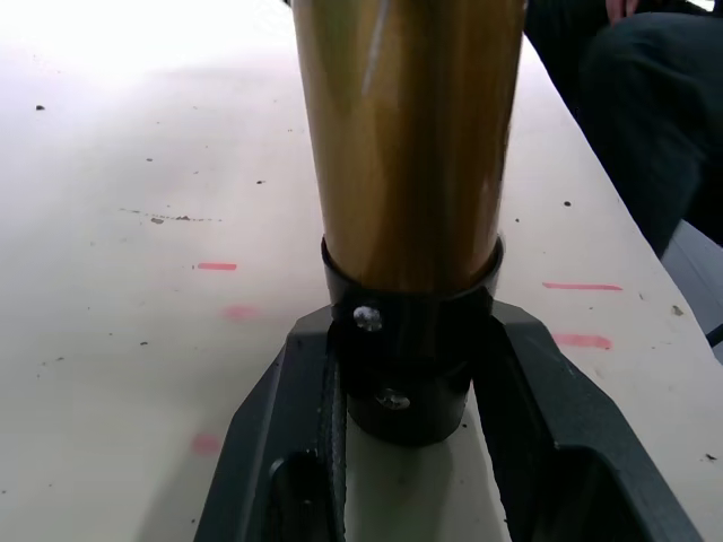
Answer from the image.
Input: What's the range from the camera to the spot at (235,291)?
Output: about 121 mm
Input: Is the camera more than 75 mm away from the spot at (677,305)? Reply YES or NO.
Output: YES
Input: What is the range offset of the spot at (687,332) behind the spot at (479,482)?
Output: about 27 mm
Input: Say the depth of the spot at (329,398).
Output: about 65 mm
